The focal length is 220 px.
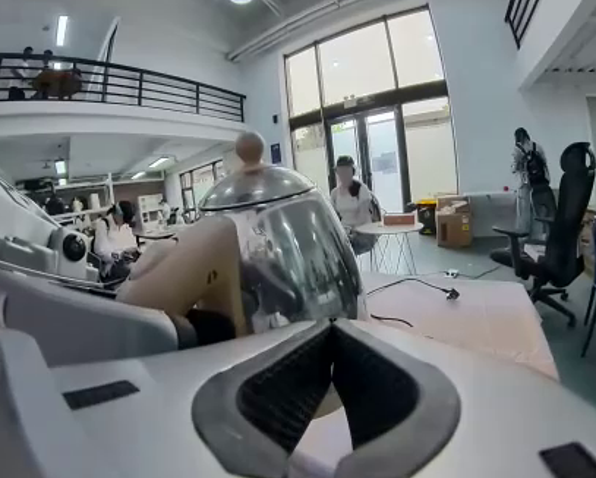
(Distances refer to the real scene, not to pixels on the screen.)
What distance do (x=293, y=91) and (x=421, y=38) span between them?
301.8 cm

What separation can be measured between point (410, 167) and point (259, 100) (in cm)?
389.1

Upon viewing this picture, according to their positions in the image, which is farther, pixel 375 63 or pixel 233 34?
pixel 233 34

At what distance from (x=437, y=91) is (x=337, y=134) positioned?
2.14 metres

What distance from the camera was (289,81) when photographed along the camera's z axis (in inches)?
178.00

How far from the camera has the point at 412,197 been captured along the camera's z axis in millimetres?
3749

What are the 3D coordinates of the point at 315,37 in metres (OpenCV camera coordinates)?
(0.246, -4.456, 3.741)

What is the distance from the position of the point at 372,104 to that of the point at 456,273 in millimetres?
3458

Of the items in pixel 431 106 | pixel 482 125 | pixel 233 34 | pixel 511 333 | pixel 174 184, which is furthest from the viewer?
pixel 174 184

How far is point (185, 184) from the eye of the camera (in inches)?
257.40

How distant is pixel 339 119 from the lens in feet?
13.51

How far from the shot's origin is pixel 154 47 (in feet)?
10.36

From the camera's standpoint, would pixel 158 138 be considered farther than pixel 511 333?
Yes

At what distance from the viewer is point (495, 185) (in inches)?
103.80

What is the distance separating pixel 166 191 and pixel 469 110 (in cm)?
833.2

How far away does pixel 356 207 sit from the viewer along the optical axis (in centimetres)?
195.9

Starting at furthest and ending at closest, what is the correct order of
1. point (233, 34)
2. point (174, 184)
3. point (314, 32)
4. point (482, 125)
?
1. point (174, 184)
2. point (233, 34)
3. point (314, 32)
4. point (482, 125)

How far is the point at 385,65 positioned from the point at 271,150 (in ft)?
10.18

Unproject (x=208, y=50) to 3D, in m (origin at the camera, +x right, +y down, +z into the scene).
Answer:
(-2.269, -4.280, 4.003)

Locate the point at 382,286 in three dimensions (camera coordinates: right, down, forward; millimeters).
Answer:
(274, 162, 691)

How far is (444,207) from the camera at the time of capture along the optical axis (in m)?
2.89

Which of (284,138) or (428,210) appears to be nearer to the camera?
(428,210)

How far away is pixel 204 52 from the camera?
12.951 ft
